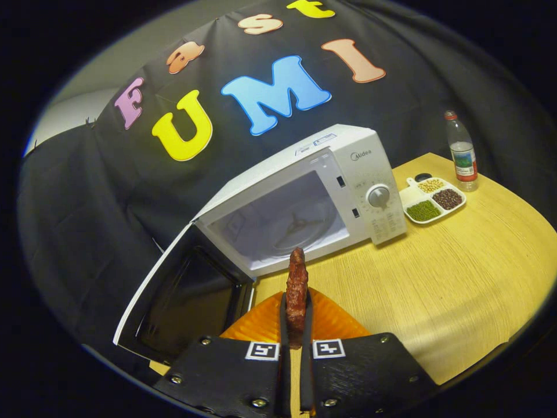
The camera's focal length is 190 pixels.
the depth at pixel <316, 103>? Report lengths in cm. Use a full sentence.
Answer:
Pixel <316, 103> sits 58 cm from the camera.
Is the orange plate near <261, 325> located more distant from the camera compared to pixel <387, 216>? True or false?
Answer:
false
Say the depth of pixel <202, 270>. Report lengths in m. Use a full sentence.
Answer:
Pixel <202, 270> appears at a camera distance of 0.33 m.
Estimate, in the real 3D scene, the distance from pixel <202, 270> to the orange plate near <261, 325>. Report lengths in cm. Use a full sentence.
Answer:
The distance from pixel <202, 270> to the orange plate near <261, 325> is 28 cm.
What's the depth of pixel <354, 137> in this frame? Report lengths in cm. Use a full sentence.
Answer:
The distance from the camera to pixel <354, 137> is 23 cm.
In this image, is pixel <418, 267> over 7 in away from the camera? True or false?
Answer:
true
